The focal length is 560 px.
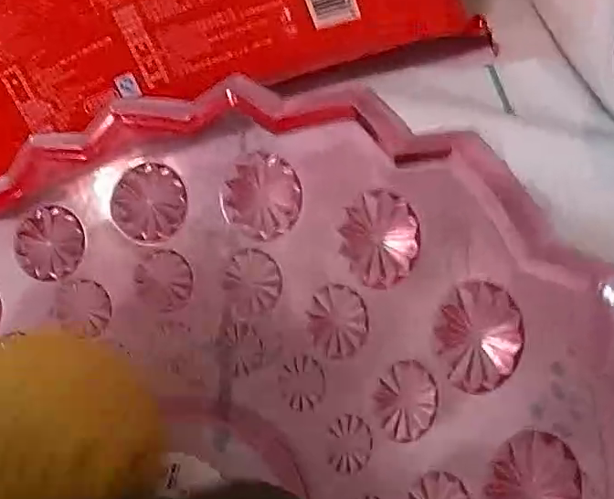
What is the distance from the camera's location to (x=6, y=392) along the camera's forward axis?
0.401ft

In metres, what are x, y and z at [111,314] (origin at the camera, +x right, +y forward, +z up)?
(-0.074, 0.201, -0.023)

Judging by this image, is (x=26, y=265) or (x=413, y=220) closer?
(x=413, y=220)

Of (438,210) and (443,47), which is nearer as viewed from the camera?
(438,210)

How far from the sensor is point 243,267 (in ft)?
0.64

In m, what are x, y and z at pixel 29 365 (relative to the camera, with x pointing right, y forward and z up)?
(-0.069, 0.125, -0.026)

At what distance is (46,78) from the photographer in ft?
0.78

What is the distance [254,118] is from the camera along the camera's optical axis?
7.17 inches

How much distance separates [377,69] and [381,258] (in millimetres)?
159

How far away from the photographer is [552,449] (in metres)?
0.12

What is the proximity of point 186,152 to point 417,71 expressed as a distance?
0.15 metres

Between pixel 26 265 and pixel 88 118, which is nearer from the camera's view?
pixel 26 265

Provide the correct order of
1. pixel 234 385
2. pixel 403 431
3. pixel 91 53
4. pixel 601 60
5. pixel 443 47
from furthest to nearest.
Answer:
pixel 443 47
pixel 91 53
pixel 601 60
pixel 234 385
pixel 403 431

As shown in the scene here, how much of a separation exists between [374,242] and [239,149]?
5.6 centimetres

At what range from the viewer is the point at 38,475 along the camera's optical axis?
0.393 feet

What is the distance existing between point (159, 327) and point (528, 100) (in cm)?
20.5

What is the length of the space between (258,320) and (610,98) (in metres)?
0.19

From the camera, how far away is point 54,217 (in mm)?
199

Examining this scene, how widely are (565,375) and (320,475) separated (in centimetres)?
8.4

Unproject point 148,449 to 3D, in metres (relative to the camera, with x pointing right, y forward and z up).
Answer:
(-0.042, 0.137, -0.052)

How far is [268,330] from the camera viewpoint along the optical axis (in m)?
0.19

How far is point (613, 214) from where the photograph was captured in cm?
21.1

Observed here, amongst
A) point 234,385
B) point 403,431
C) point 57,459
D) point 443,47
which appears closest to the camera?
point 57,459
